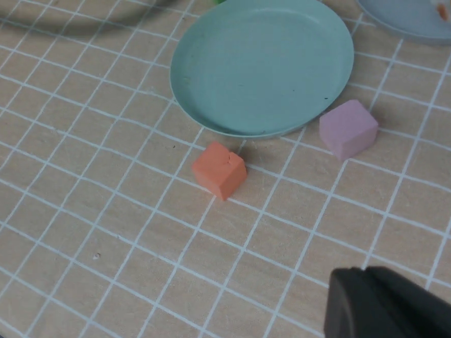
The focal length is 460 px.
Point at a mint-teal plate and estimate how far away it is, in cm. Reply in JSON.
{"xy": [262, 59], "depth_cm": 50.1}
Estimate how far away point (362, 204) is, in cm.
41.0
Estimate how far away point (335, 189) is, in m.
0.422
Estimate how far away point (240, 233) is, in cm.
42.5
